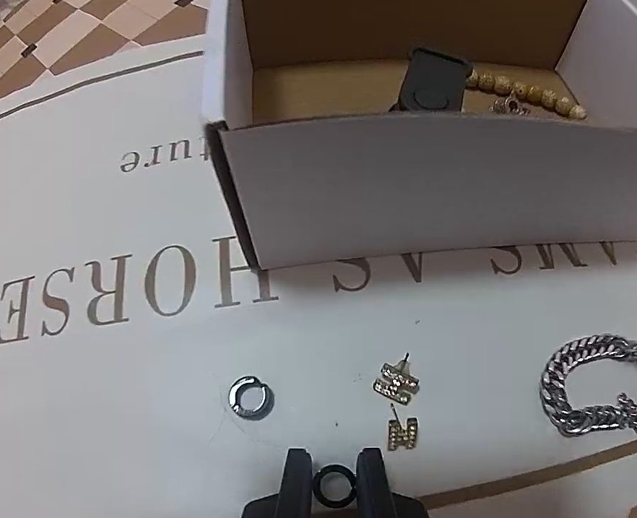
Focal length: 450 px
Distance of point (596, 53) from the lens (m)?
0.177 m
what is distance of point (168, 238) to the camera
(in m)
0.165 m
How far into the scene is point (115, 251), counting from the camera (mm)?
163 mm
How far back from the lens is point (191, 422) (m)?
0.132 m
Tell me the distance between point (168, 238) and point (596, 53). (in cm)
22.1 cm
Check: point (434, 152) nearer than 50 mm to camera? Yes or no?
no
